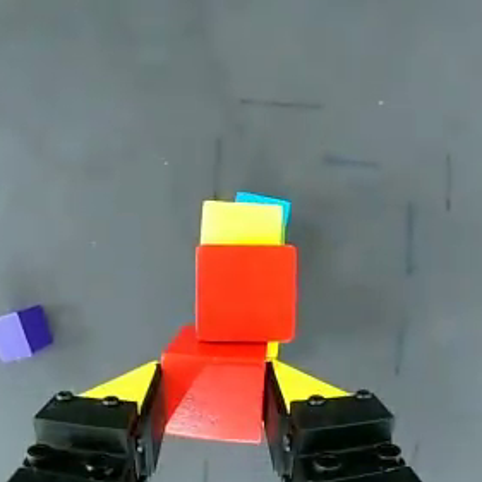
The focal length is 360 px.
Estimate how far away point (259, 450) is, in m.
0.22
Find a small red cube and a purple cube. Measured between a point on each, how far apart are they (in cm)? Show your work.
Small red cube: at (244, 280), depth ≈ 10.2 cm
Purple cube: at (19, 333), depth ≈ 19.7 cm
Offset in the image plane ≈ 14.6 cm
Depth offset = 19.7 − 10.2 = 9.5 cm
Straight-line distance = √(offset in the image plane² + depth offset²) = √(14.6² + 9.5²) = 17.4 cm
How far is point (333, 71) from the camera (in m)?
0.22
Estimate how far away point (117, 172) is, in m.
0.23
